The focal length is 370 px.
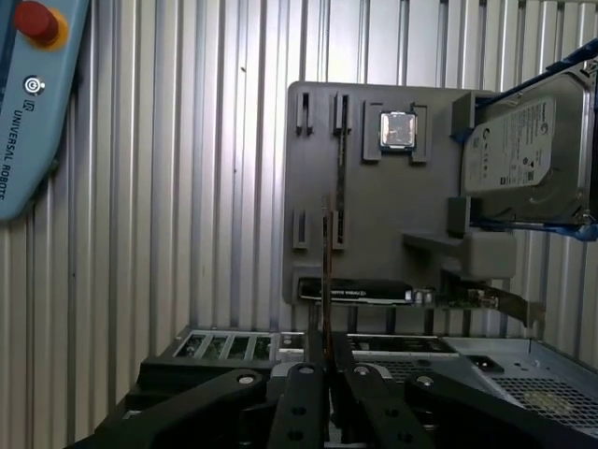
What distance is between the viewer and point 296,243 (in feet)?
1.107

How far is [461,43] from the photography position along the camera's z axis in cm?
36.4

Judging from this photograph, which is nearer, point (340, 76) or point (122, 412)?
point (122, 412)

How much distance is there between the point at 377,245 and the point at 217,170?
17.2 cm

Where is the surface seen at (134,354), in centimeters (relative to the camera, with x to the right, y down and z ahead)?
(-16.4, 12.5, 36.4)

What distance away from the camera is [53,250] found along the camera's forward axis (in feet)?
1.169

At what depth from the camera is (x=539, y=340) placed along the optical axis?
0.366 meters

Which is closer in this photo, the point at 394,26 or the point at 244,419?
the point at 244,419

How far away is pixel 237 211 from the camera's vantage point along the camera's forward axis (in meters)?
0.362

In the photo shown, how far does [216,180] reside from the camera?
360mm

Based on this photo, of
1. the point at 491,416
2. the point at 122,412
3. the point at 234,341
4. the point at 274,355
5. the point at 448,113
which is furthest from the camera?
the point at 448,113

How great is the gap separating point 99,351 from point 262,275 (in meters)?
0.178

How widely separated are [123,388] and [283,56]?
0.364 metres

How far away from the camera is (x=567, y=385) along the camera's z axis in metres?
0.301

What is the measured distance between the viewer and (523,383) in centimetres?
30.1

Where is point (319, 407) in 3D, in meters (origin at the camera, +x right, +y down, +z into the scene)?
(0.005, 0.043, 0.089)

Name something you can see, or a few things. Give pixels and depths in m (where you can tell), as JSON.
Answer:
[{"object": "ram", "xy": [326, 282]}, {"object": "flat grey plastic parts tray", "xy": [392, 207], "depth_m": 0.358}, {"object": "square silver processor chip", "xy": [399, 131], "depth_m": 0.344}]

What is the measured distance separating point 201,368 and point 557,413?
0.246 m
